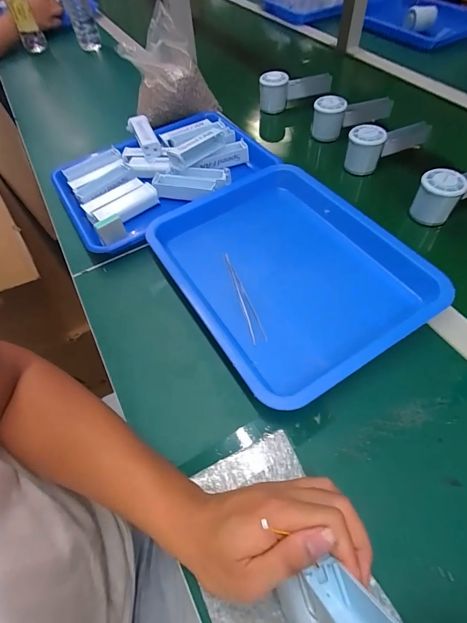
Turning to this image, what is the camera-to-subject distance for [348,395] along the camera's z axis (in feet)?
1.136

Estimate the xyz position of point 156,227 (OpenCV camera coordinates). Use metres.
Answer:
(-0.112, -0.122, 0.488)

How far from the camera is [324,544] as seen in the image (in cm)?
21.5

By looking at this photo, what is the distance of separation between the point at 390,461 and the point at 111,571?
30.2cm

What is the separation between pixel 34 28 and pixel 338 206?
1168mm

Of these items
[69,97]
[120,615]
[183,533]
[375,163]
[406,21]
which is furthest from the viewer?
[69,97]

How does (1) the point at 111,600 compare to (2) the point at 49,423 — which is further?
(1) the point at 111,600

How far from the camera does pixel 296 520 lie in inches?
8.80

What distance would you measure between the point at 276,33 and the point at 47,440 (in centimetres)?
126.9

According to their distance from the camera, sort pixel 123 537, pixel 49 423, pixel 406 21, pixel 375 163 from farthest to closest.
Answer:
pixel 406 21 > pixel 375 163 > pixel 123 537 > pixel 49 423

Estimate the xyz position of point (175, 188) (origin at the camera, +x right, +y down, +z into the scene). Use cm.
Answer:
(-9.2, -19.4, 53.1)

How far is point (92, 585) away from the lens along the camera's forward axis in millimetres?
295

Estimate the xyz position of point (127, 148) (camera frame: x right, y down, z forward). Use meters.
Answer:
(-0.191, -0.294, 0.607)

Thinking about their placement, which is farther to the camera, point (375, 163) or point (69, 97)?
point (69, 97)

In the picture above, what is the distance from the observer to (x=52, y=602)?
0.246 m

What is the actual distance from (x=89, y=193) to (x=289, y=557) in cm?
55.3

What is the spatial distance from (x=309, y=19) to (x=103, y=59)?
62.4cm

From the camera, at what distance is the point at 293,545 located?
217mm

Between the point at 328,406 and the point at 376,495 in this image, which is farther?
the point at 328,406

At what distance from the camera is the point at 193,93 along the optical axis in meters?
0.649

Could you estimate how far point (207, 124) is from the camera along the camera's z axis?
62.9cm

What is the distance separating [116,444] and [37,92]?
1.270m

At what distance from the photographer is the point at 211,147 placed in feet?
1.840
